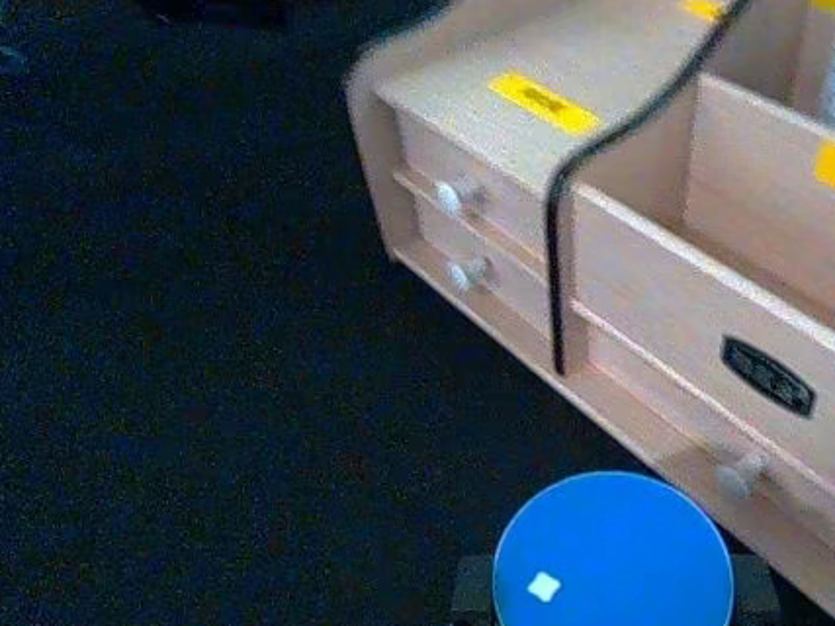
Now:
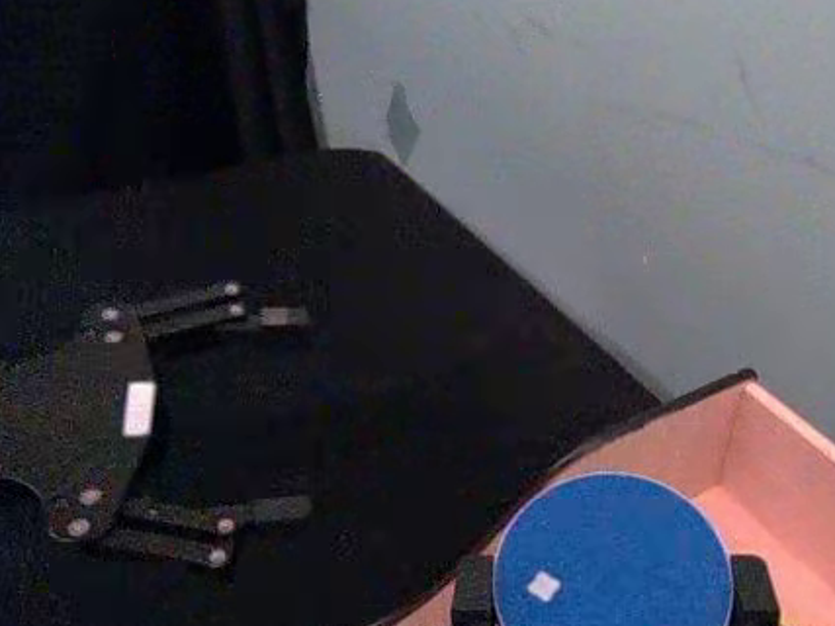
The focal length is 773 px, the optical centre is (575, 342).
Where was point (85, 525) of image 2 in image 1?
out of view
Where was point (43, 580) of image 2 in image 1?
[104, 168]
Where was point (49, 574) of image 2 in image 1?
[107, 164]
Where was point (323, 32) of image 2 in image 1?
out of view
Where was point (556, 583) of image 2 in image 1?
moved
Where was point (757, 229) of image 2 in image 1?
out of view
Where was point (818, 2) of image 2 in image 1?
out of view
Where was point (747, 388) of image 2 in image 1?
out of view
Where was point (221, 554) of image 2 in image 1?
out of view
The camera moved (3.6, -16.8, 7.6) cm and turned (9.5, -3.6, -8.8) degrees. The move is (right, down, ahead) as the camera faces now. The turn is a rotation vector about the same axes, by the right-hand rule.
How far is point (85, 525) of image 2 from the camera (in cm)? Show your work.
In image 1: out of view, so can't triangulate
Depth by eye ≈ 23.6 cm
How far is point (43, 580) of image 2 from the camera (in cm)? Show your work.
In image 1: (104, 168)
Lens distortion: small
Corrected for the turn = (104, 168) rotated by (-9.5, 3.6, 8.8) degrees = (201, 241)
Disparity in y = 241 − 580 = -339 px
Pixels from centre = 241 − 342 = -101 px
Depth = (focal length × move down − pixels from centre × move ahead) ÷ disparity = (773 × (-16.8) − (-101) × 7.6) ÷ (-339) = (-12986.4 − (-767.6)) ÷ (-339) = -12218.8 ÷ (-339) = 36.0 cm
